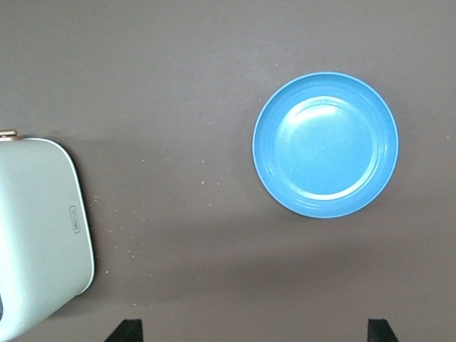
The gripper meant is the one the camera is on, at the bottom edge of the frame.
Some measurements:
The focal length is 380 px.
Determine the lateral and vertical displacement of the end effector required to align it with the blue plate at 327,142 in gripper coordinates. right: 7.4 centimetres, then up: 8.7 centimetres
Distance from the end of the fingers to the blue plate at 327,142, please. 39.4 centimetres
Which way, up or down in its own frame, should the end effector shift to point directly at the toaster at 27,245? down
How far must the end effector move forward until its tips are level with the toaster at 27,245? 24.7 centimetres
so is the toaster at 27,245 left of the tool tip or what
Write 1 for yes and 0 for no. 1
